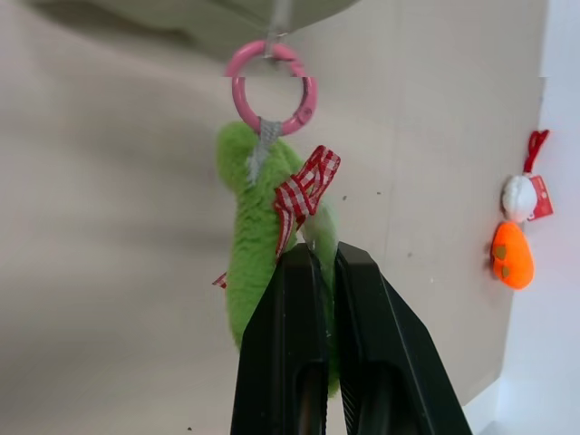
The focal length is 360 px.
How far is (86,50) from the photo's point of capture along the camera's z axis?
0.159 meters

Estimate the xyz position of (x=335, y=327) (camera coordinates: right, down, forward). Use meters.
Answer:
(0.011, 0.024, 0.078)

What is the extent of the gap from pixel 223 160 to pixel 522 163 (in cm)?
60.9

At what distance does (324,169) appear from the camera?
9.4 cm

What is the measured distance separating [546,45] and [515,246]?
33.1cm

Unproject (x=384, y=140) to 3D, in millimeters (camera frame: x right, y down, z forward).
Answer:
(90, -71, 324)

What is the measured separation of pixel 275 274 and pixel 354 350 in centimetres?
2.3

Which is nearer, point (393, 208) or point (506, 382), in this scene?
point (393, 208)

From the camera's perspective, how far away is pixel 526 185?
0.508m

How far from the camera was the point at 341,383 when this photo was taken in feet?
0.246

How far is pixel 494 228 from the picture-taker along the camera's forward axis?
20.88 inches

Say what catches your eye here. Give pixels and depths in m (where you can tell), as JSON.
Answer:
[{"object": "pink ring", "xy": [271, 86]}, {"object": "green plush keychain", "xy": [249, 246], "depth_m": 0.096}]

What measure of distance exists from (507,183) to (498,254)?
0.368 feet

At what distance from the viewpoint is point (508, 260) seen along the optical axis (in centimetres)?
48.4

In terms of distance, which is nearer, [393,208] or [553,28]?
[393,208]

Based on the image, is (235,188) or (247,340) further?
(235,188)

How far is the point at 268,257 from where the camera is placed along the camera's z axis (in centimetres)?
9.3

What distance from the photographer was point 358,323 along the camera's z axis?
6.5 cm
